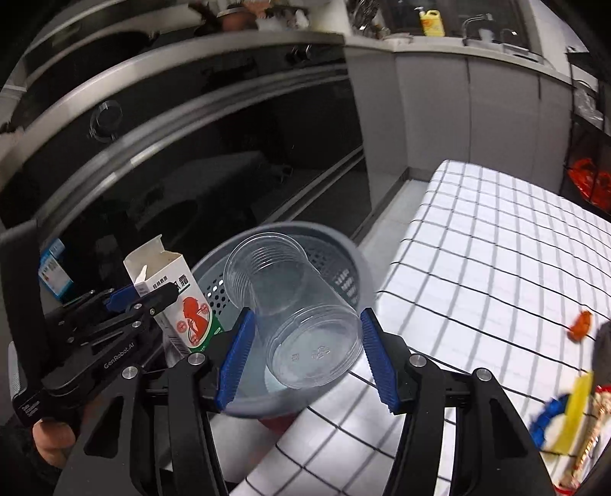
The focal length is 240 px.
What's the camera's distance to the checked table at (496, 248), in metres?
0.238

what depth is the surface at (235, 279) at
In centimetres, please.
16.7

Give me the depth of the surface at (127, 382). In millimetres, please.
55

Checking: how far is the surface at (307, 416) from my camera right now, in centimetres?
17.0

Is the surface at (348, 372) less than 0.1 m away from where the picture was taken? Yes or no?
No

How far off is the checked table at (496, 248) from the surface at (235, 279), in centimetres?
31.6

